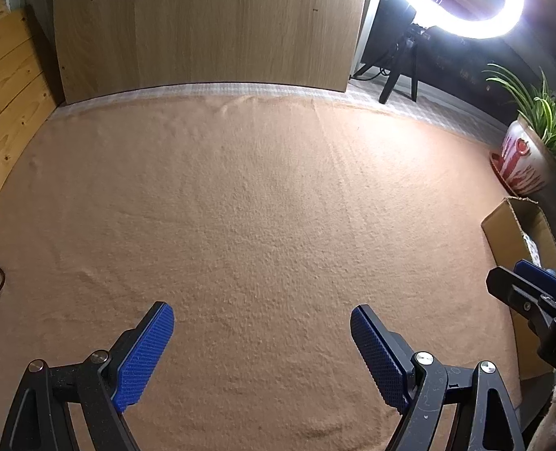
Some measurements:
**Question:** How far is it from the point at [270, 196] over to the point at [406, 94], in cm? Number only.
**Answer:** 50.3

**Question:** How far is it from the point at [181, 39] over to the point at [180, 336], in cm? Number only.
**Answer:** 42.8

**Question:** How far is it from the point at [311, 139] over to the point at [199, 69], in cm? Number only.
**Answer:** 23.9

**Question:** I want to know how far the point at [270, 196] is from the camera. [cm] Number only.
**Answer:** 25.6

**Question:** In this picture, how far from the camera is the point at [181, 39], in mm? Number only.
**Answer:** 310

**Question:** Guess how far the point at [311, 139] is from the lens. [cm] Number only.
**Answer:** 31.7

